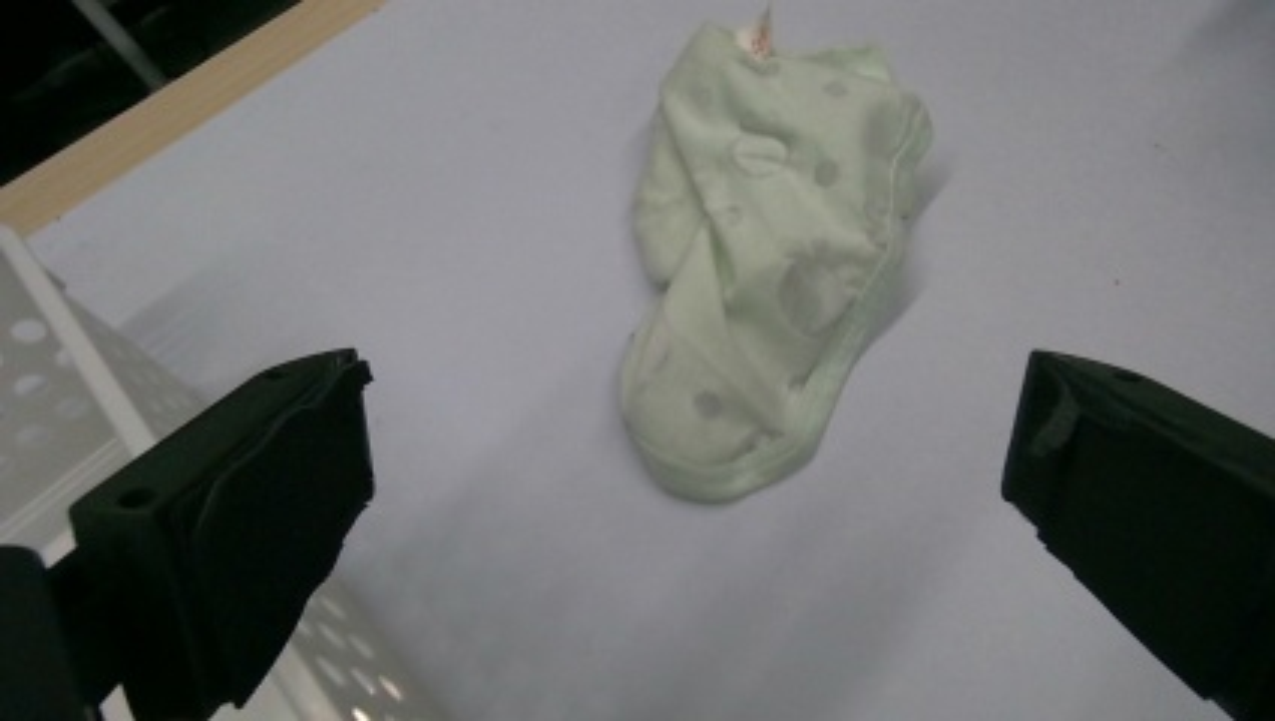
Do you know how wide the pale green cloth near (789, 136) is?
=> Around 8.8 cm.
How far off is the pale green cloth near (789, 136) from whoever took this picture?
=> Around 22.6 cm.
